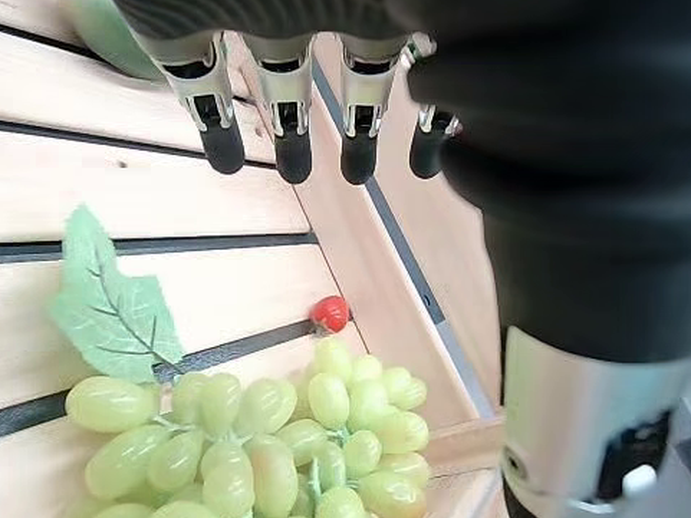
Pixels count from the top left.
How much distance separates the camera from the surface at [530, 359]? roughly 0.074 meters
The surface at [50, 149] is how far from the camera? roughly 0.247 meters
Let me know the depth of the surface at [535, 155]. roughly 0.056 meters
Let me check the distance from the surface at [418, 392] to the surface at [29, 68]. roughly 0.291 meters
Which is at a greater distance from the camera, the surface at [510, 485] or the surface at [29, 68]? the surface at [29, 68]
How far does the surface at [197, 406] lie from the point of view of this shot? roughly 0.180 meters
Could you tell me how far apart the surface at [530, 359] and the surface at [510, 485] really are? roughly 0.035 meters
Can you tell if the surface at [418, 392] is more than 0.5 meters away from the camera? no
